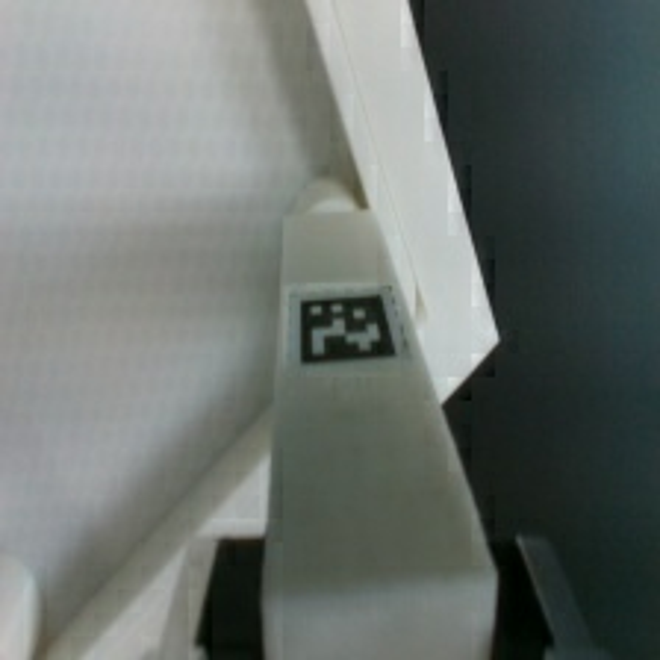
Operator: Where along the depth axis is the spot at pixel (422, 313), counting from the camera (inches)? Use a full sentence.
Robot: From where the picture was taken, the spot at pixel (422, 313) is about 6.7 in away.
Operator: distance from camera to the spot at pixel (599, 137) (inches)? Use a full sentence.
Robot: The camera is separated from the spot at pixel (599, 137) by 7.6 in.
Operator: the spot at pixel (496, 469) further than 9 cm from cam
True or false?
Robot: true
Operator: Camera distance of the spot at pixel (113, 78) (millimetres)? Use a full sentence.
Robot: The spot at pixel (113, 78) appears at a camera distance of 169 mm.
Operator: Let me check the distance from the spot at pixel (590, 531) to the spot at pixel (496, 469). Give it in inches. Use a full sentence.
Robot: The segment joining the spot at pixel (590, 531) and the spot at pixel (496, 469) has a length of 2.2 in.
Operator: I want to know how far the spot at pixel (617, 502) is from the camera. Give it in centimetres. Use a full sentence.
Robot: The distance from the camera to the spot at pixel (617, 502) is 22.8 cm.
